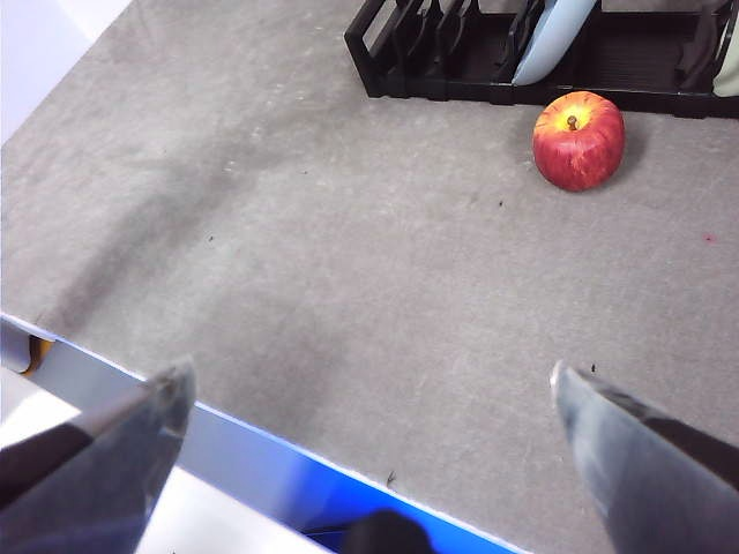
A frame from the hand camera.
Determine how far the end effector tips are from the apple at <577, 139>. about 12.8 in
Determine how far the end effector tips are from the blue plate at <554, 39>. about 14.2 in
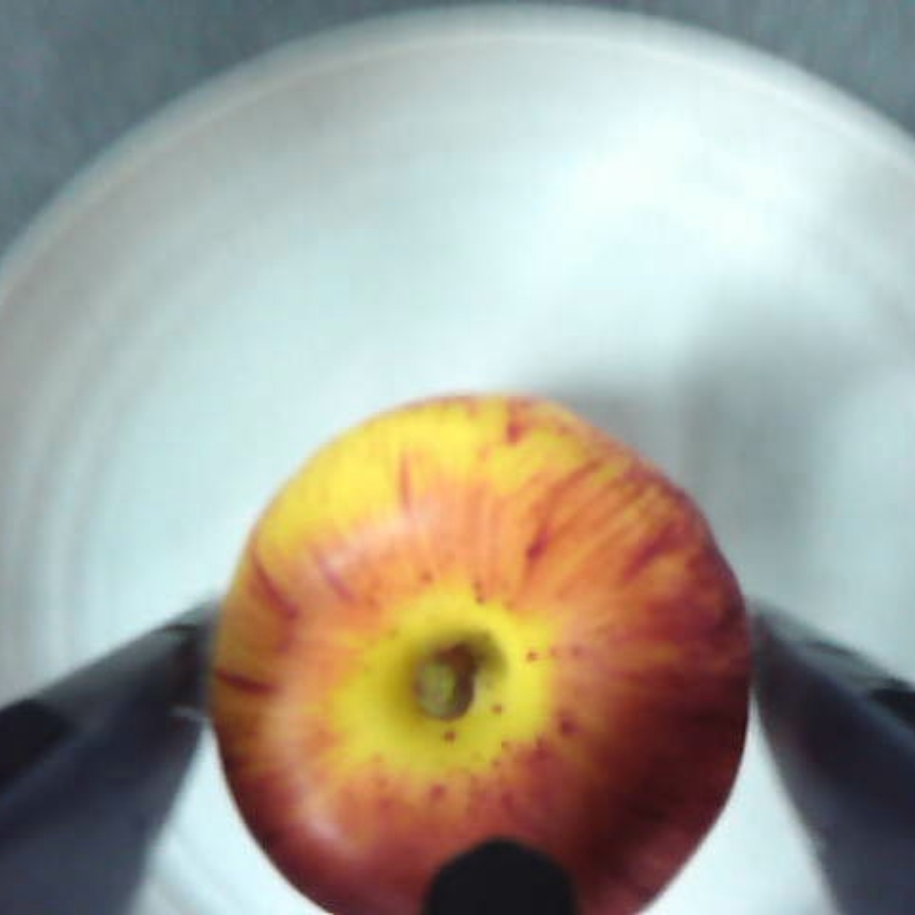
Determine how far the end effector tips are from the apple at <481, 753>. about 1.5 in
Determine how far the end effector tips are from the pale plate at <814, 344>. about 3.2 in
